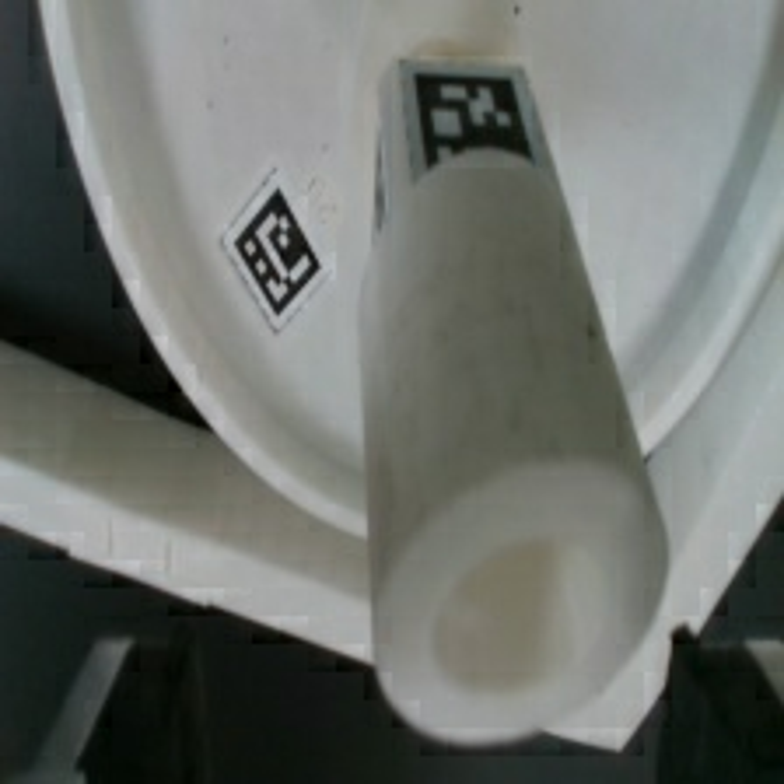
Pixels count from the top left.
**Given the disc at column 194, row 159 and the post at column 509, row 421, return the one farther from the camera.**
The disc

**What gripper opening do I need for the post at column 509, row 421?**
Roughly 3.6 cm

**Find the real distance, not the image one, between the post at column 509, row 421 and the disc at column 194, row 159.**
Roughly 12.3 cm

